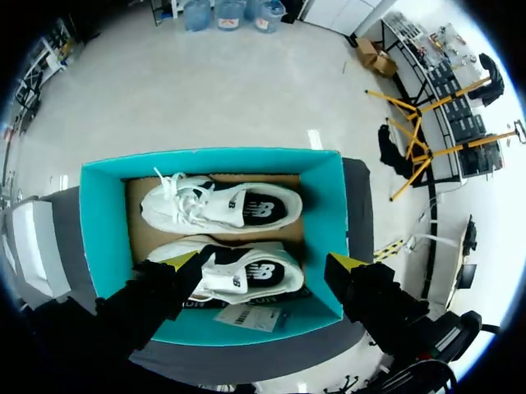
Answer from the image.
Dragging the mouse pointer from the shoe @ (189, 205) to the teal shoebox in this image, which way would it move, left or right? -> Right
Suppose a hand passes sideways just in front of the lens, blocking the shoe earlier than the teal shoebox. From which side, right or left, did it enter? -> Left
